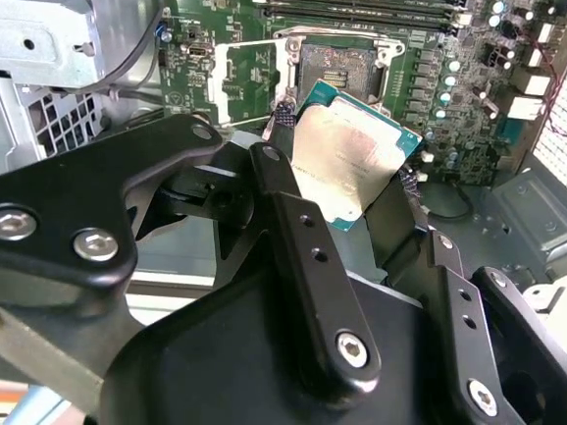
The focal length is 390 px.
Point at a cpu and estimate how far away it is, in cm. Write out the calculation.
Location: (352, 164)
Endpoints: (294, 132), (385, 186)
Size in the image = sqrt((385 - 294)^2 + (186 - 132)^2) = 106 px
Physical size: about 4.1 cm
Depth = focal length * physical size / size in the image = 390 * 4.1 / 106 = 15.1 cm
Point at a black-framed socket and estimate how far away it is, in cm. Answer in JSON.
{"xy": [335, 76], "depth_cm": 31.5}
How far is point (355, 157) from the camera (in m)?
0.15
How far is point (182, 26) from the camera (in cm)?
29.7
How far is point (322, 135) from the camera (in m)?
0.14
